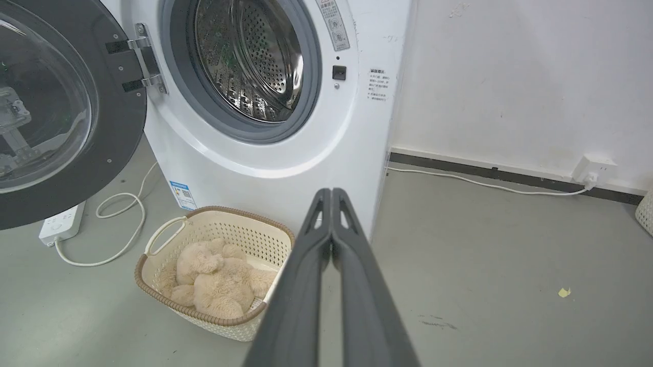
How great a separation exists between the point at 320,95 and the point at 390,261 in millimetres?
484

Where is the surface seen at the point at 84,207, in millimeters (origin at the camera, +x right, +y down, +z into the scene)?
(-849, 98, 863)

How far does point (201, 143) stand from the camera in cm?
61.5

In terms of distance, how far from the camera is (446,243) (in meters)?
0.74

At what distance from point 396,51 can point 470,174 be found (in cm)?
80.9

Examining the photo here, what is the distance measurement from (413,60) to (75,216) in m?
1.22

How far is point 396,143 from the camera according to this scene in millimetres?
1021

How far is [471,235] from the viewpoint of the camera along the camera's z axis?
2.484ft

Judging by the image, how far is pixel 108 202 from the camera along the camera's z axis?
2.895 ft

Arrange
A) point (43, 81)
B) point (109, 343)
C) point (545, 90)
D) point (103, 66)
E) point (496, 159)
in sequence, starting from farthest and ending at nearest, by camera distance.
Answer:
point (496, 159)
point (545, 90)
point (109, 343)
point (103, 66)
point (43, 81)

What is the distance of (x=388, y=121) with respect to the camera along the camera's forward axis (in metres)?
0.41

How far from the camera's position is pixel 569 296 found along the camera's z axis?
1.943 feet

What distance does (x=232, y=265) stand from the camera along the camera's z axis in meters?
0.55

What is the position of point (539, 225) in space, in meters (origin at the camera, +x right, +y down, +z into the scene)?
(0.689, 0.146, 0.778)

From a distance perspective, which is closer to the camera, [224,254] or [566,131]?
[224,254]

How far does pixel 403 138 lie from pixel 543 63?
1.563 ft

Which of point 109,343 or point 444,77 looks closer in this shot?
point 109,343

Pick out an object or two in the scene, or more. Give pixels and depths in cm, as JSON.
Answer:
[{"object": "door", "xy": [56, 112], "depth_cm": 40.4}]
